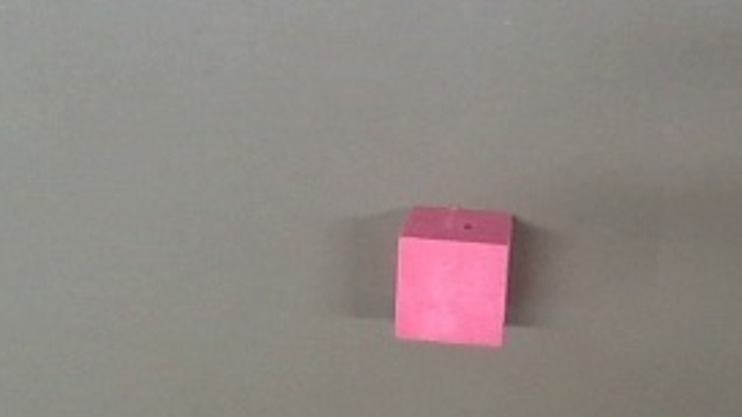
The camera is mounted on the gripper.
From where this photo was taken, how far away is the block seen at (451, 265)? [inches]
22.7 inches
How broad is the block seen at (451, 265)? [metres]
0.058 metres
